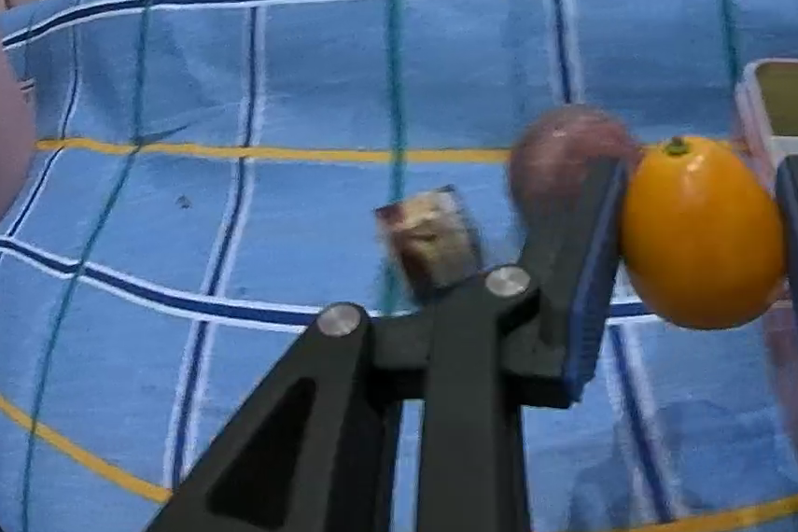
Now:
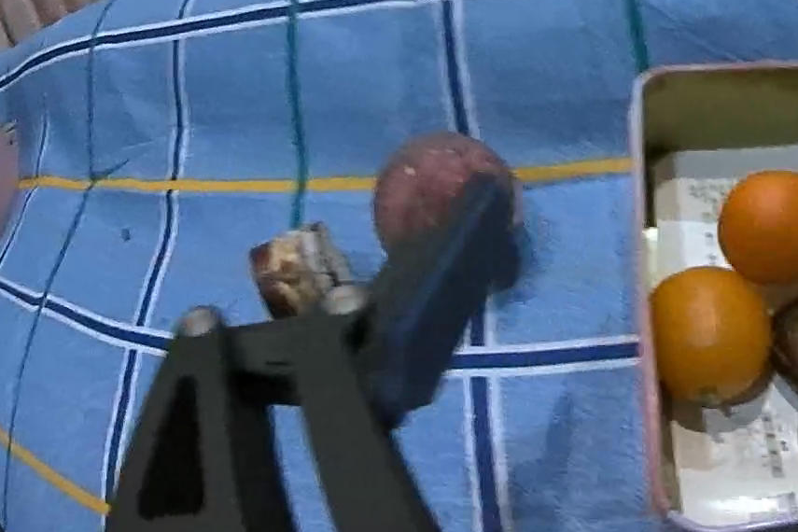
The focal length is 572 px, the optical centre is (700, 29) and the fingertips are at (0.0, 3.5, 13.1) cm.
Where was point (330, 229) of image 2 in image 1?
[460, 191]
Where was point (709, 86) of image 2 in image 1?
out of view
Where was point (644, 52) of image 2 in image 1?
[734, 49]
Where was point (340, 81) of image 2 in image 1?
[444, 58]
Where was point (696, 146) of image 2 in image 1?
[786, 132]
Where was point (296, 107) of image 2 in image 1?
[394, 81]
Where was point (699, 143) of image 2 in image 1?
[788, 129]
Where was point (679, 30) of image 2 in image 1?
[764, 32]
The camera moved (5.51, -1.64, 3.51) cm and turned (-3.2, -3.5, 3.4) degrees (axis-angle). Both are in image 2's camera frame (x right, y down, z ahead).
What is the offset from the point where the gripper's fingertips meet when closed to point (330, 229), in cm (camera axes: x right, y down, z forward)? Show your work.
Match in image 1: (460, 191)
Lens distortion: too large to triangulate
Depth by eye ≈ 17.8 cm
Right of the camera ≈ -14.3 cm
Down from the camera ≈ 7.8 cm
From the fingertips = (right, down, depth) − fingertips = (-14.3, 7.8, 17.8) − (0.0, 3.5, 13.1) = (-14.3, 4.3, 4.7) cm
Is that point where the fingertips would close? no
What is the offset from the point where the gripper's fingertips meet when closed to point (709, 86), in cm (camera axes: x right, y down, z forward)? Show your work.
Match in image 1: out of view, so can't triangulate
Depth by eye ≈ 20.4 cm
Right of the camera = (x − centre x) × depth ÷ focal length = (709 − 700) × 20.4 ÷ 572 = 0.3 cm
Down from the camera = (y − centre y) × depth ÷ focal length = (86 − 29) × 20.4 ÷ 572 = 2.0 cm
From the fingertips = (right, down, depth) − fingertips = (0.3, 2.0, 20.4) − (0.0, 3.5, 13.1) = (0.3, -1.5, 7.3) cm
Is that point where the fingertips would close? no
